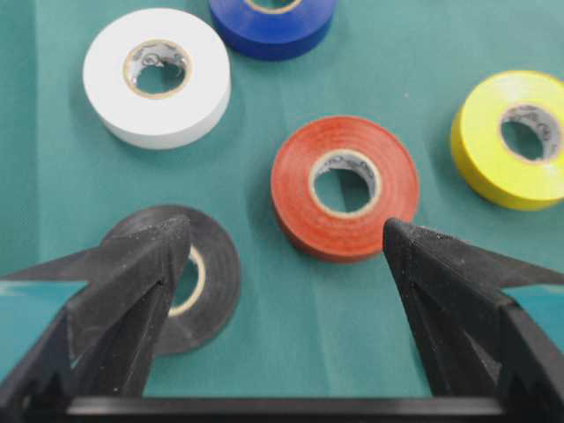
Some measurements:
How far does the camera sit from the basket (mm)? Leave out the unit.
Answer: not in this picture
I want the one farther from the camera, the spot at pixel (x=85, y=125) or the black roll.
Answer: spot at pixel (x=85, y=125)
